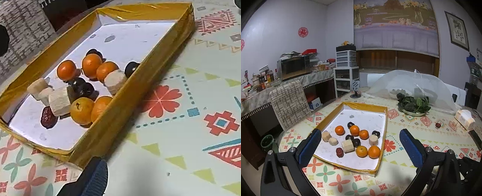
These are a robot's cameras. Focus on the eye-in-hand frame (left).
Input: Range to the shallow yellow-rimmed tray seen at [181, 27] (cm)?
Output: Approx. 33.0 cm
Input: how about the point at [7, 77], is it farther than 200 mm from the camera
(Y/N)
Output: Y
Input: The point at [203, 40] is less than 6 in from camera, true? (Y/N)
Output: N
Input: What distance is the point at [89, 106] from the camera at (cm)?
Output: Approx. 27.1 cm
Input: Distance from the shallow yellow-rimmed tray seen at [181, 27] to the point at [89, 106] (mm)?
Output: Approx. 182 mm
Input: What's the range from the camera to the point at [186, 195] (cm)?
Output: Approx. 17.9 cm
